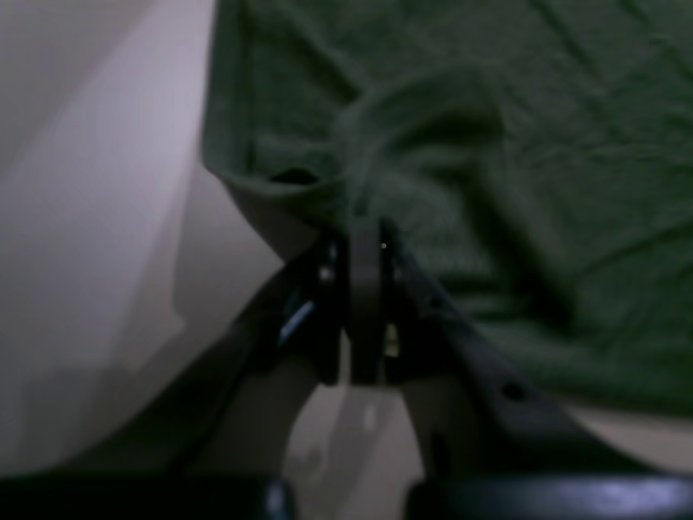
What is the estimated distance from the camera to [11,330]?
0.22 meters

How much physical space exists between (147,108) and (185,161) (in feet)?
0.13

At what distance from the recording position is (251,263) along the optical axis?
230 mm

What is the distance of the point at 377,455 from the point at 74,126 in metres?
0.26

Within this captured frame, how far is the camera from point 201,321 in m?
0.23

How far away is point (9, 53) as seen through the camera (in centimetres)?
23.0

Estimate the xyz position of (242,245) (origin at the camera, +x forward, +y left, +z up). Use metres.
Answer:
(0.231, 0.060, 0.009)

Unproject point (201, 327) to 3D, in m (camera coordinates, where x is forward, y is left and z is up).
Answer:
(0.227, 0.083, -0.039)

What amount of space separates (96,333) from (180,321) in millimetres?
47

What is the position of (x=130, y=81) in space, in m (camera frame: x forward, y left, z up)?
(0.235, 0.128, 0.105)

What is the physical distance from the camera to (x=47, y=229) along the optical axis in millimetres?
228

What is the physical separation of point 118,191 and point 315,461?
19.3 centimetres

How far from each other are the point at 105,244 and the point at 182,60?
0.12 metres

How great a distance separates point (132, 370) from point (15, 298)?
0.08 meters

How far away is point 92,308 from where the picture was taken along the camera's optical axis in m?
0.23

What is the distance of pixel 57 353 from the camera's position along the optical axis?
224mm

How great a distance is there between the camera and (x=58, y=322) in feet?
0.74

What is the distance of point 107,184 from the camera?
0.23 meters
